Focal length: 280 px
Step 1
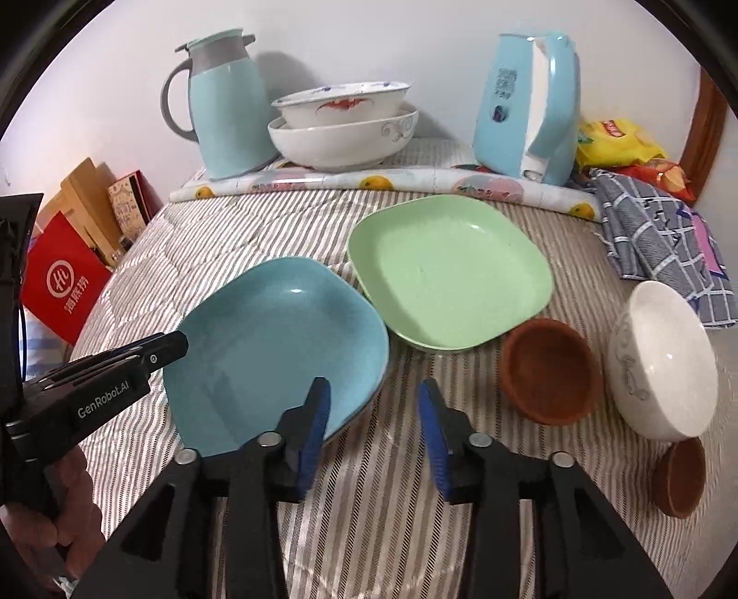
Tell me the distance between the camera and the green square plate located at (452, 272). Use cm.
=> About 22.8 centimetres from the camera.
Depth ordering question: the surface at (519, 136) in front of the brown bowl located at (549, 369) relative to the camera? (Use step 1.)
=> nope
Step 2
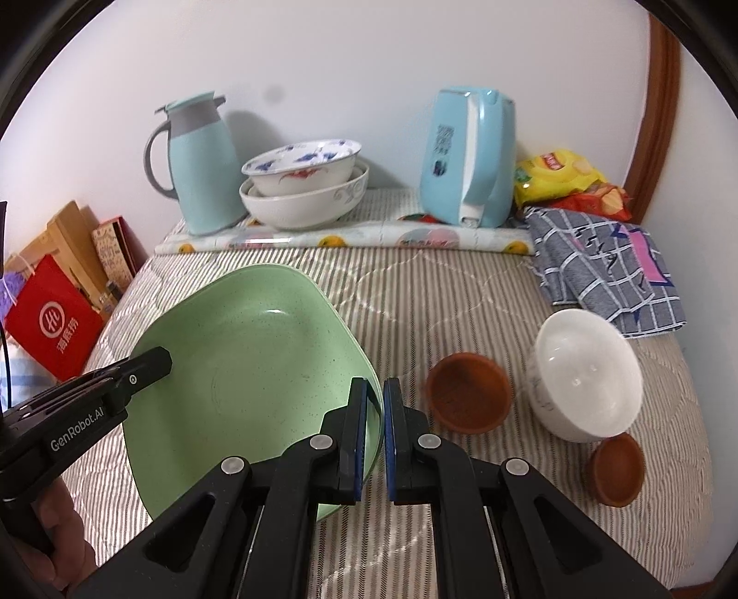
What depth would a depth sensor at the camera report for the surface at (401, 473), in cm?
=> Around 7.0 centimetres.
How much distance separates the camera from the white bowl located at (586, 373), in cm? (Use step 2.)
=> 21.4 centimetres or so.
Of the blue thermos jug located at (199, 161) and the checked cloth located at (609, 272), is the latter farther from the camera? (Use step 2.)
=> nope
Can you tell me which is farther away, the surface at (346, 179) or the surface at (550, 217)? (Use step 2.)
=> The surface at (346, 179) lies farther out.
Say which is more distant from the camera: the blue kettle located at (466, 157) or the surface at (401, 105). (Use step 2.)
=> I'd go with the surface at (401, 105).
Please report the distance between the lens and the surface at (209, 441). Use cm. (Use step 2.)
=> Around 13.2 centimetres.
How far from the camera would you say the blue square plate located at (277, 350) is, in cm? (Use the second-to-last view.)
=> The camera is 18.7 centimetres from the blue square plate located at (277, 350).
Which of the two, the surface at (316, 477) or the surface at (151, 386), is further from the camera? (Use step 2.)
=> Probably the surface at (151, 386).
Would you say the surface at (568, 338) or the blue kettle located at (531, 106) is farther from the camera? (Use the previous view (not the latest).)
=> It's the blue kettle located at (531, 106).
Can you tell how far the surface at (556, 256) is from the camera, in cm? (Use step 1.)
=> Maybe 23.4 centimetres.
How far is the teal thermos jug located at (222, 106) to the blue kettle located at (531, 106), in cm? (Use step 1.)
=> I'd say 38.5 centimetres.
